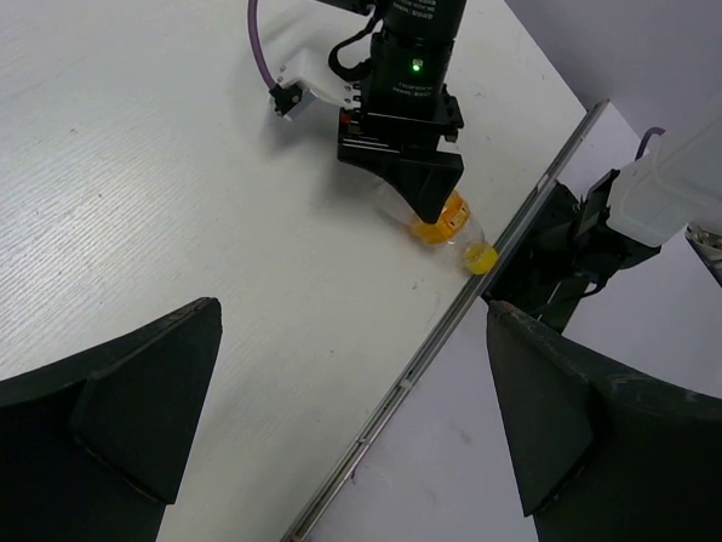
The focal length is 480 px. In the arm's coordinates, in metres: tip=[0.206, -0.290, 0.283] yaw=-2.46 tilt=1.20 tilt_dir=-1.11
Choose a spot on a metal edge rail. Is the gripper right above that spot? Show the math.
Metal edge rail: at (414, 366)
Spot straight below the gripper: (205, 351)
Gap right in the image ≈ 0.196 m
Gap up in the image ≈ -0.009 m
Image right, in the arm's axes = (cos(yaw), sin(yaw)) = (cos(-2.46), sin(-2.46)) = (-0.777, -0.630)
Image up, in the arm's axes = (-sin(yaw), cos(yaw)) = (0.630, -0.777)
Move = gap right · image right + gap up · image up = 0.196 · (-0.777, -0.630) + (-0.009) · (0.630, -0.777) = (-0.158, -0.116) m
Target = tip + move = (0.206, -0.290) + (-0.158, -0.116) = (0.048, -0.406) m
Length of the move = √((-0.158)² + (-0.116)²) = 0.196 m
Lined up (within 0.02 m)? 0.196 ≥ 0.02, so no
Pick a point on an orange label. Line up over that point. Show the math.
Orange label: at (441, 220)
Spot straight below the gripper: (205, 351)
Gap right in the image ≈ 0.195 m
Gap up in the image ≈ 0.125 m
Image right, in the arm's axes = (cos(yaw), sin(yaw)) = (cos(-2.46), sin(-2.46)) = (-0.777, -0.630)
Image up, in the arm's axes = (-sin(yaw), cos(yaw)) = (0.630, -0.777)
Move = gap right · image right + gap up · image up = 0.195 · (-0.777, -0.630) + 0.125 · (0.630, -0.777) = (-0.073, -0.220) m
Target = tip + move = (0.206, -0.290) + (-0.073, -0.220) = (0.133, -0.510) m
Length of the move = √((-0.073)² + (-0.220)²) = 0.232 m
Lined up before moving (within 0.02 m)? 0.232 ≥ 0.02, so no
